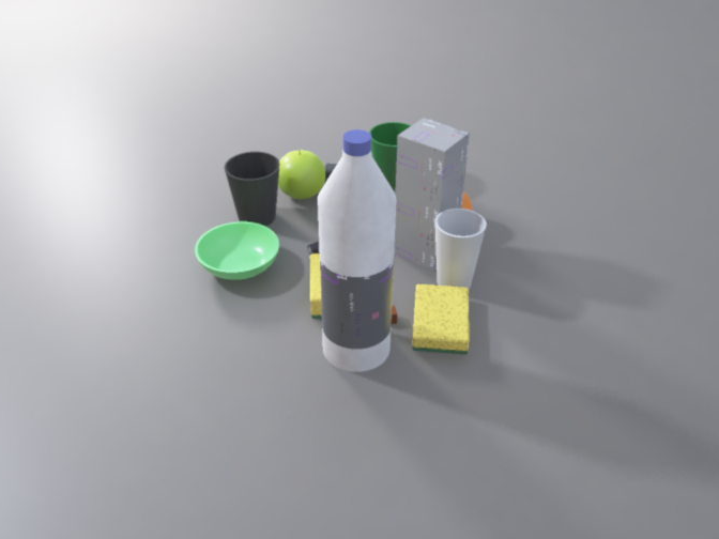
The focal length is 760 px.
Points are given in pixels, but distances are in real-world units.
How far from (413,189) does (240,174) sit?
306 mm

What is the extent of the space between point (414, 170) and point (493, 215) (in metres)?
0.243

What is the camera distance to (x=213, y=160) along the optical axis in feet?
4.505

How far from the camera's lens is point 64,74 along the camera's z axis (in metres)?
1.665

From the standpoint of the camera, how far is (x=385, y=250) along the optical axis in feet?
2.836

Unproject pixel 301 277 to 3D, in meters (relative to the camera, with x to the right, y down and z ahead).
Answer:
(-0.085, 0.012, 1.113)

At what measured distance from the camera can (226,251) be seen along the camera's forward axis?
1.152 meters

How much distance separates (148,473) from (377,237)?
1.201ft

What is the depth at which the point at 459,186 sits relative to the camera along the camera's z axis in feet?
3.544

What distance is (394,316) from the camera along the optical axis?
3.367 ft

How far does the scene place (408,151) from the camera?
1.037m

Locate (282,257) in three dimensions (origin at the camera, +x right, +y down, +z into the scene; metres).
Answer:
(-0.116, -0.019, 1.151)

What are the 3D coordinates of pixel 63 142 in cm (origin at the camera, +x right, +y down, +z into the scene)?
(-56.1, -24.1, 142.5)

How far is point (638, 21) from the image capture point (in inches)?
74.49

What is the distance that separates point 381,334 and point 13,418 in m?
0.456

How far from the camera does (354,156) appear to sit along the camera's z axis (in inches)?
31.70

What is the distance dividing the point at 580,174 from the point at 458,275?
0.407m

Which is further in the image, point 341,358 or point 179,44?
point 179,44

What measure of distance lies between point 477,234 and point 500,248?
0.535ft
